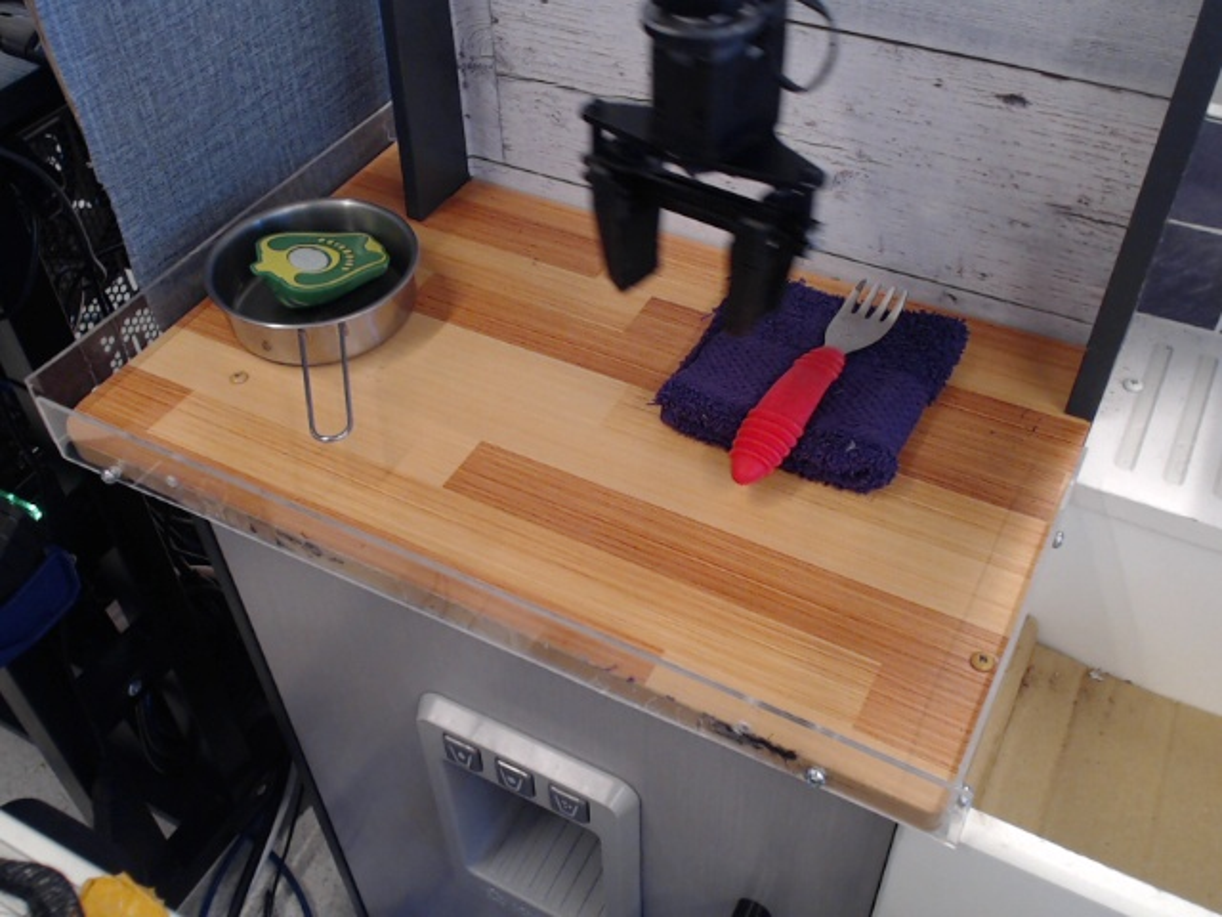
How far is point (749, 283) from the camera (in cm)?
41.5
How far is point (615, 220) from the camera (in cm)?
44.4
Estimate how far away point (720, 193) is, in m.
0.424
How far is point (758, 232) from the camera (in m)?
0.401
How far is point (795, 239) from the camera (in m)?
0.404
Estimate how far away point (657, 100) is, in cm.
40.5
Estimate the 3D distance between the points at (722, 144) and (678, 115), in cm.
1.8
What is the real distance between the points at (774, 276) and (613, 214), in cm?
6.5
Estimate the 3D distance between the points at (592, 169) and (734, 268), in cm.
6.9
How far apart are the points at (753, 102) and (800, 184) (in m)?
0.041
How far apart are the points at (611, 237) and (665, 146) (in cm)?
4.9
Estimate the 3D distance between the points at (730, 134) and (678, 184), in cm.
3.2
